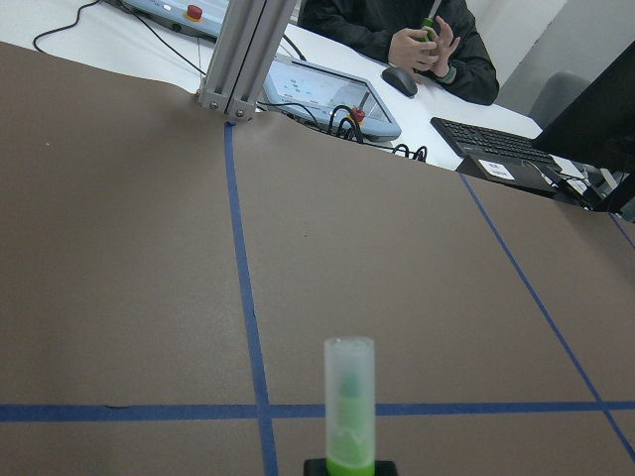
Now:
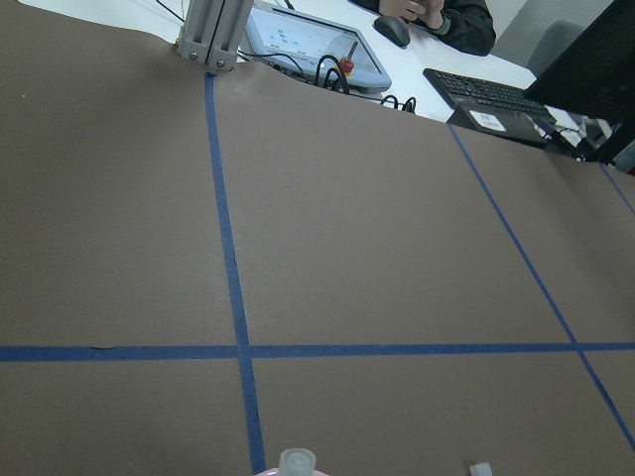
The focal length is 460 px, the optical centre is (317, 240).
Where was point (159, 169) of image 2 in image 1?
[178, 217]
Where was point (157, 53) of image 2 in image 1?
[178, 102]
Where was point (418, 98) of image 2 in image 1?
[428, 147]
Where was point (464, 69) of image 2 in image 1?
[470, 118]
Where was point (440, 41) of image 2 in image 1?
[445, 90]
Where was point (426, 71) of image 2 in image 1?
[433, 120]
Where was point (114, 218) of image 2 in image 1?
[133, 268]
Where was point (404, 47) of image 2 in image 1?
[411, 96]
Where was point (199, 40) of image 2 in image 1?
[220, 90]
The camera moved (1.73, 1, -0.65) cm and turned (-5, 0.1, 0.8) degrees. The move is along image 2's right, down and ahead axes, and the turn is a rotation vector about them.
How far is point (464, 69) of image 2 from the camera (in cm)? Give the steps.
Same point in image 1: (470, 118)
Lens distortion: small
With the camera's turn undone = (470, 118) rotated by (5, -0.1, -0.8) degrees = (471, 72)
Disparity in x = 471 - 464 = 7 px, too small to triangulate
Depth ≈ 128.1 cm
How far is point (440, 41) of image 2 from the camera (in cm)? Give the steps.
Same point in image 1: (445, 90)
Lens distortion: small
With the camera's turn undone = (445, 90) rotated by (5, -0.1, -0.8) degrees = (446, 42)
Disparity in x = 446 - 440 = 6 px, too small to triangulate
Depth ≈ 135.3 cm
